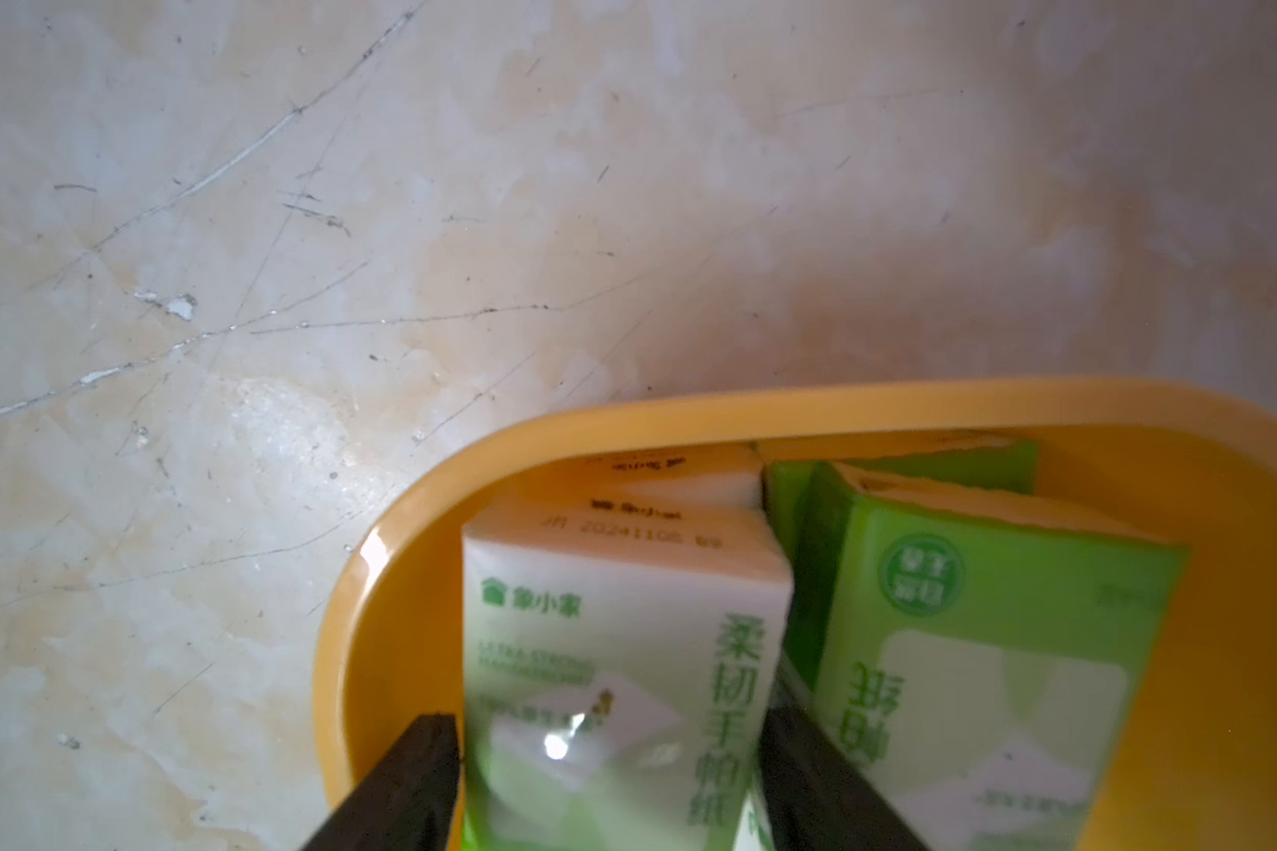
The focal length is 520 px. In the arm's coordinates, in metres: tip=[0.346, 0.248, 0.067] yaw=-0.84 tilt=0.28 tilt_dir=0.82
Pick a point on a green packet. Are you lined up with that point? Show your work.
Green packet: pixel (626, 602)
Where the gripper would land: (602, 757)
Error right in the picture ≈ 0.003 m
Error up in the picture ≈ 0.032 m
Picture right, in the arm's axes = (cos(yaw), sin(yaw)) = (cos(-0.84), sin(-0.84)) = (0.667, -0.745)
Picture up, in the arm's axes = (-sin(yaw), cos(yaw)) = (0.745, 0.667)
Move = error right × picture right + error up × picture up = 0.003 × (0.667, -0.745) + 0.032 × (0.745, 0.667) = (0.026, 0.019) m
Target = tip + move = (0.346, 0.248) + (0.026, 0.019) = (0.372, 0.267) m
Length of the move = √(0.026² + 0.019²) = 0.032 m
Lined up (within 0.02 m)? 0.032 ≥ 0.02, so no
